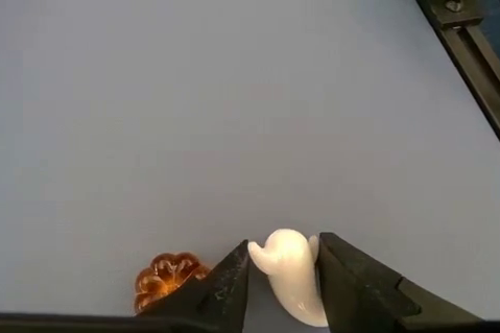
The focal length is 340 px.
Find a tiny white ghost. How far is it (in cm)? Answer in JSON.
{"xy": [285, 259], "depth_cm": 9.9}
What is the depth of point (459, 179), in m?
0.129
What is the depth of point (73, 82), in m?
0.126
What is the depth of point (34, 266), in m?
0.104
